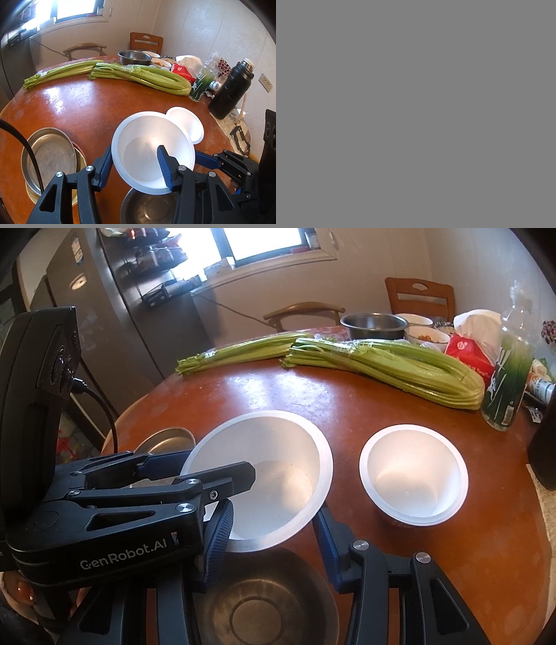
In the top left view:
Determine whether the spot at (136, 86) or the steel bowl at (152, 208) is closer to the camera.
steel bowl at (152, 208)

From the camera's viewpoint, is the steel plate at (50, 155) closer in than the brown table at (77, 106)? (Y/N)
Y

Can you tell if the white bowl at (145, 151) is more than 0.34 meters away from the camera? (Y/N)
N

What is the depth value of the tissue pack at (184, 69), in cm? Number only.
39.9

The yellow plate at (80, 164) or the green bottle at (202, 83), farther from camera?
green bottle

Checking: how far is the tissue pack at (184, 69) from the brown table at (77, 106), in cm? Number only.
44.8

